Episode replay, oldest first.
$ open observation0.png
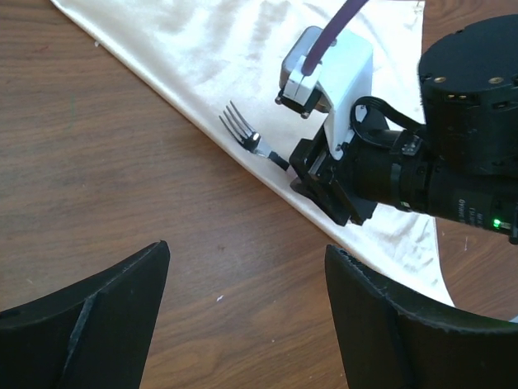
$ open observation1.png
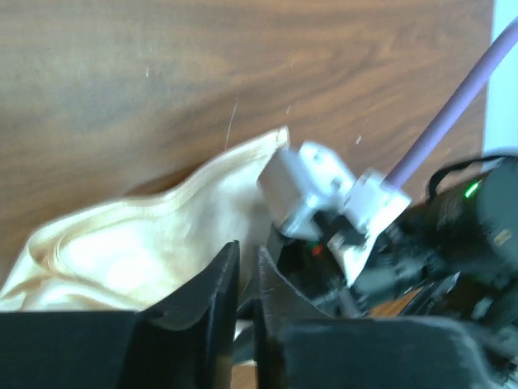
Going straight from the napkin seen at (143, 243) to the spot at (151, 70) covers eleven centimetres.
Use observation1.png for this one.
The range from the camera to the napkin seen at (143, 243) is twenty-one centimetres.
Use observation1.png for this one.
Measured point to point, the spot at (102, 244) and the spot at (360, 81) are twenty-seven centimetres apart.
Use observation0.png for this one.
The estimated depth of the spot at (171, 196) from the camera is thirty-two centimetres.
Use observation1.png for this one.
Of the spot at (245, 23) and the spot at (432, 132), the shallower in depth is the spot at (432, 132).
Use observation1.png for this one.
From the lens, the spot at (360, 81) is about thirty-two centimetres away.
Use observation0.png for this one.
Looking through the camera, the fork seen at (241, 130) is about thirty-five centimetres away.
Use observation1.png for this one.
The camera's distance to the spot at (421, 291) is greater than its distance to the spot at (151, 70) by thirty-three centimetres.
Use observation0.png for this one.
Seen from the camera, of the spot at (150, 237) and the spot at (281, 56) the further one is the spot at (281, 56).
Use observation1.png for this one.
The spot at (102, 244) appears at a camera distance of twenty centimetres.
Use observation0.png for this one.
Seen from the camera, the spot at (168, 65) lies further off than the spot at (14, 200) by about five centimetres.
